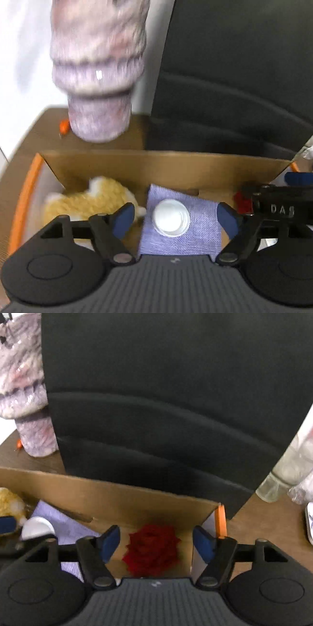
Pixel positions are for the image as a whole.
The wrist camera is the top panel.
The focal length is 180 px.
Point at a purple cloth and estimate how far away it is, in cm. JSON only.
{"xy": [198, 238], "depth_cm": 18.8}
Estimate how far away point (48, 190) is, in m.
0.150
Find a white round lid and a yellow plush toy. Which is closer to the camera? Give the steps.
White round lid: at (171, 218), depth ≈ 18.5 cm
Yellow plush toy: at (87, 202), depth ≈ 14.3 cm
Depths: 14.3 < 18.5
Closer: yellow plush toy
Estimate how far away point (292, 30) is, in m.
0.134
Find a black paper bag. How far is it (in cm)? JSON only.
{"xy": [251, 79], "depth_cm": 18.9}
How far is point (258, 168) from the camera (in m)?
0.222
